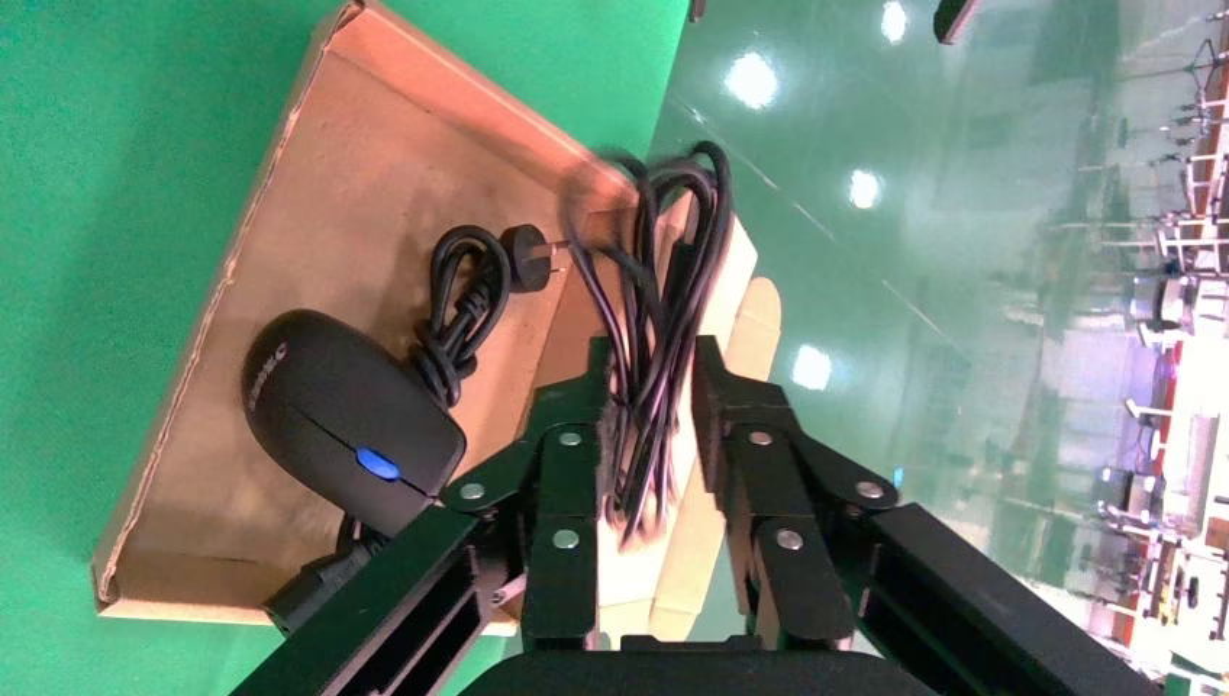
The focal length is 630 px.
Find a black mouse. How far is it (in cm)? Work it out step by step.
Position in the image: (347, 421)
Edge pixels: (299, 480), (392, 356)
Apparent span = sqrt((392 - 299)^2 + (480 - 356)^2) = 155 px
Physical span: about 6.1 cm
Distance from the camera = focal length * physical span / apparent span = 630 * 6.1 / 155 = 24.8 cm
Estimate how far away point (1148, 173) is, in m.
3.660
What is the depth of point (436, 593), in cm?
8.8
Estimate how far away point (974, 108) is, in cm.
233.2
